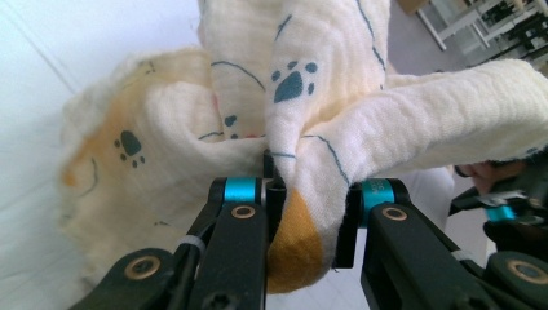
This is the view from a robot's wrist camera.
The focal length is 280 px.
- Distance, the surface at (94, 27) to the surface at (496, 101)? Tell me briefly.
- They're about 218 millimeters apart.
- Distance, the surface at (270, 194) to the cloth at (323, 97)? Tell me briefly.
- They're about 37 millimeters apart.
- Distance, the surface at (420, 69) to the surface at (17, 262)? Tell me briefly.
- They're about 2615 millimeters apart.
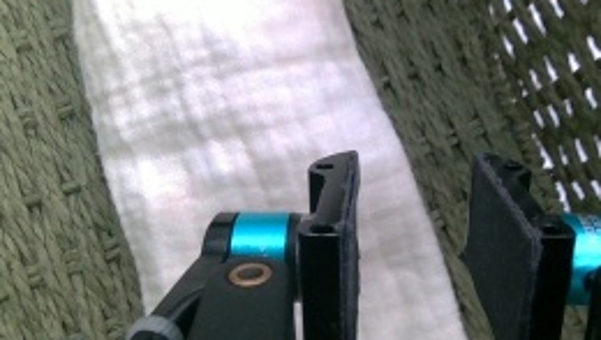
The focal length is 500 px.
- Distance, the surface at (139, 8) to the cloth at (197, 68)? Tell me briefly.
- They're about 27 millimeters apart.
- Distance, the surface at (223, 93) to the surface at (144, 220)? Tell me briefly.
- They're about 46 millimeters apart.
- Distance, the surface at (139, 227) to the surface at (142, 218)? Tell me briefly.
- They're about 3 millimeters apart.
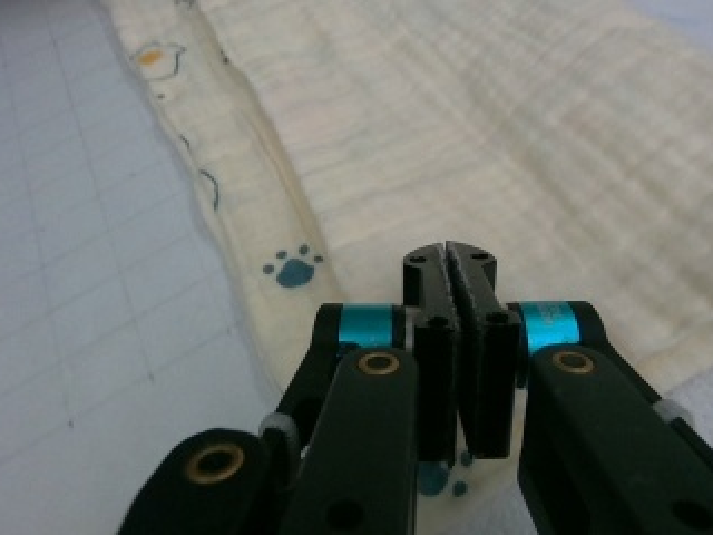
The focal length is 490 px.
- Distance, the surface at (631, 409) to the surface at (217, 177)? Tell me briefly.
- They're about 150 millimeters apart.
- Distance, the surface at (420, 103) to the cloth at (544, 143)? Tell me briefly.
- They're about 46 millimeters apart.
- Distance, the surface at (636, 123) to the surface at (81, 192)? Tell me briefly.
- They're about 191 millimeters apart.
